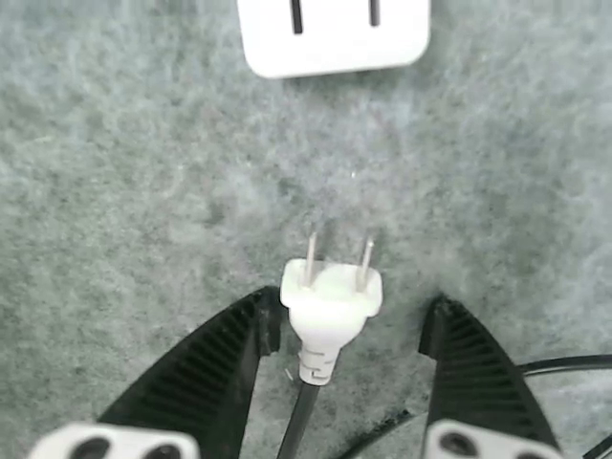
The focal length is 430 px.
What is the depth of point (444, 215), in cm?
10.5
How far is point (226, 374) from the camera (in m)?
0.094
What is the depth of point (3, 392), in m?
0.137
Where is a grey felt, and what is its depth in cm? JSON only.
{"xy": [166, 174], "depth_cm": 10.3}
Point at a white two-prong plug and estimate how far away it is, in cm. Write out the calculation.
Location: (330, 298)
Opposite edges: (289, 316), (381, 294)
Apparent size = sqrt((381 - 289)^2 + (316 - 294)^2) = 95 px
Real size ≈ 2.4 cm
Depth = focal length * real size / apparent size = 430 * 2.4 / 95 = 10.9 cm
